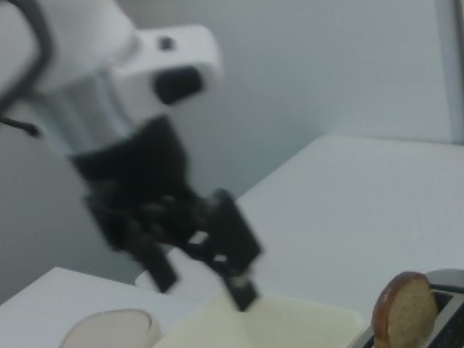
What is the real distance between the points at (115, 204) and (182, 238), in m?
0.055
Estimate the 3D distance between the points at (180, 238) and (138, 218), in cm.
4.0
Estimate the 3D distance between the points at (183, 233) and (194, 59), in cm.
13.3
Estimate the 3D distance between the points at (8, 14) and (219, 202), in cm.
18.8
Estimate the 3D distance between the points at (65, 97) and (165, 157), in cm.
8.3
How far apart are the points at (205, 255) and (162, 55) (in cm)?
14.7
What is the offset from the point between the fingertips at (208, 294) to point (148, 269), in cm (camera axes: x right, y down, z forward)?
-4.9, -2.0, 0.5
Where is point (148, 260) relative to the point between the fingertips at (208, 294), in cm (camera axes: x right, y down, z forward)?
-4.9, -2.7, 0.3
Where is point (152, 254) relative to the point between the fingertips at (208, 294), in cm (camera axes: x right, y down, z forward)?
-4.5, -3.3, 0.6
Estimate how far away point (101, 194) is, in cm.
65.3
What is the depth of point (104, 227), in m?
0.744
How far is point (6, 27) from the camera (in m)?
0.526
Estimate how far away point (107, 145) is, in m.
0.630
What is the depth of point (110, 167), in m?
0.632
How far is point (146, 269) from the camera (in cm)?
75.9
